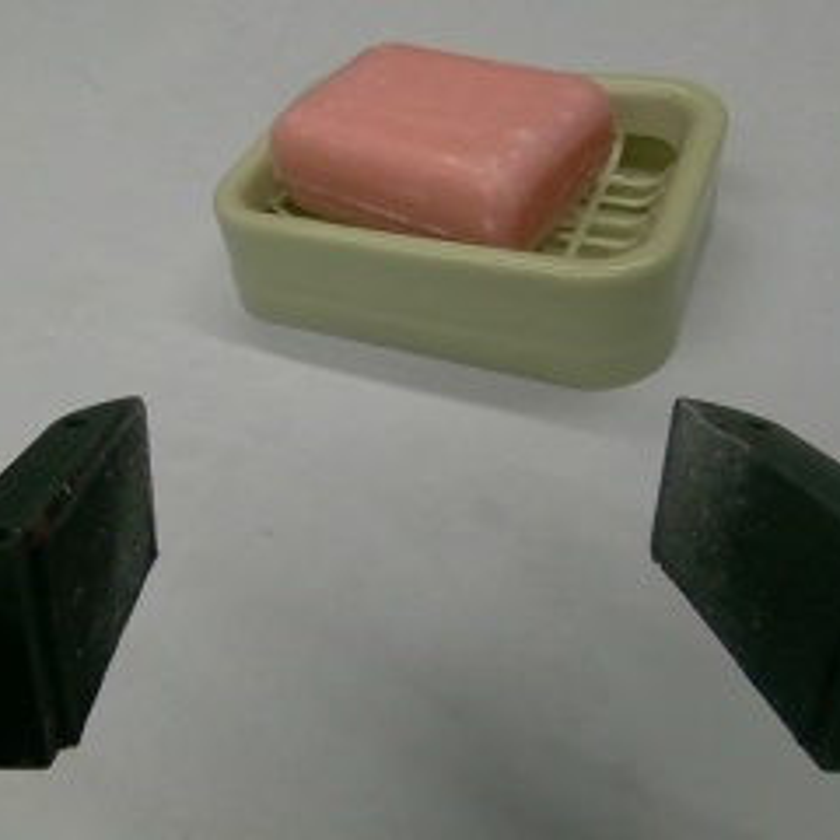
Can you estimate how long the soap at (439, 145) is? 0.083 metres
